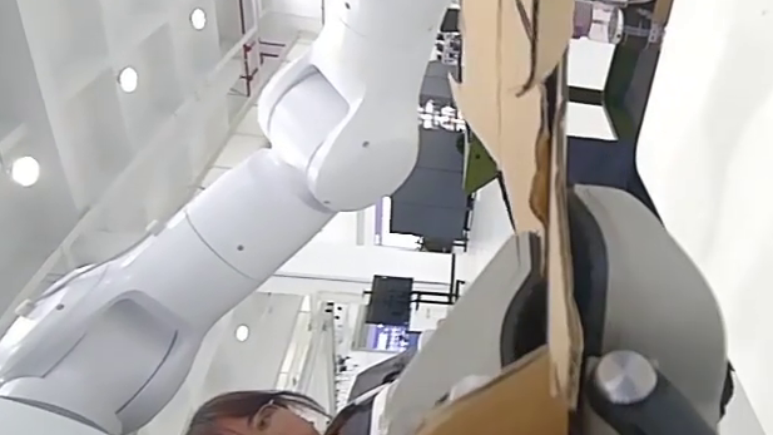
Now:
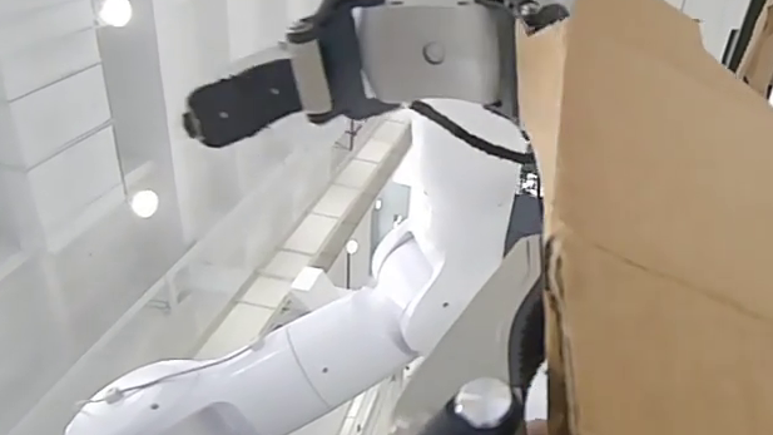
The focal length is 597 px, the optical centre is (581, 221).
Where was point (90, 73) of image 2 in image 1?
out of view
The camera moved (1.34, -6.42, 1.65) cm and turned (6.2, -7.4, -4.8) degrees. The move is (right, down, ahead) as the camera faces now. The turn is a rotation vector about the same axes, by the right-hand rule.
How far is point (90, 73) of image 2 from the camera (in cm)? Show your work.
Same point in image 1: out of view, so can't triangulate
Estimated depth ≈ 411.2 cm
